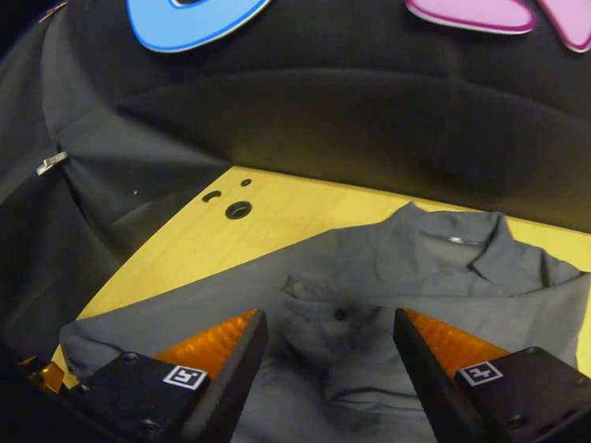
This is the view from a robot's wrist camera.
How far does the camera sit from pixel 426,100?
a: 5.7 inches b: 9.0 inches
b
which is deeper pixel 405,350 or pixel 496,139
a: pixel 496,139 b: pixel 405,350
a
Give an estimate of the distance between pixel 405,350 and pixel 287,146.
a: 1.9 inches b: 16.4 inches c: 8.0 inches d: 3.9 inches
b
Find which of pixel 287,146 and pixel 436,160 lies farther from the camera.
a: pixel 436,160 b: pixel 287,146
b
